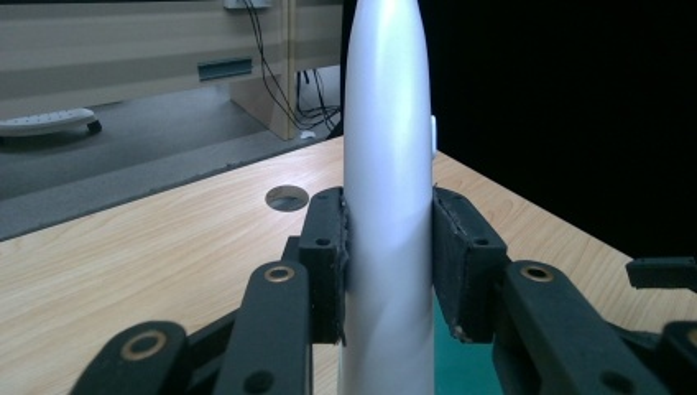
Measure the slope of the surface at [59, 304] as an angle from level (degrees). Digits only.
0
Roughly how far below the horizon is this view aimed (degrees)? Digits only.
36
